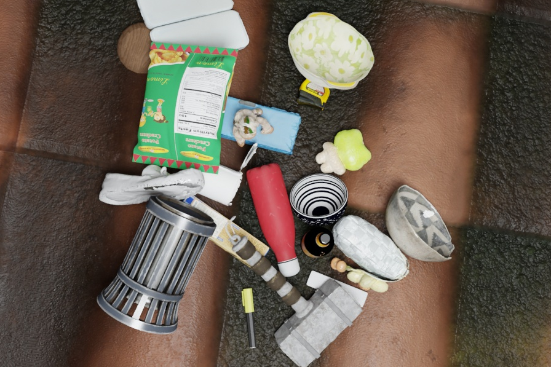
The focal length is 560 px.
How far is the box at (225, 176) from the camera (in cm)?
118.1
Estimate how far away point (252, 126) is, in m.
1.114
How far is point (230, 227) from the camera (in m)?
1.159
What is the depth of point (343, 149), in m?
1.202
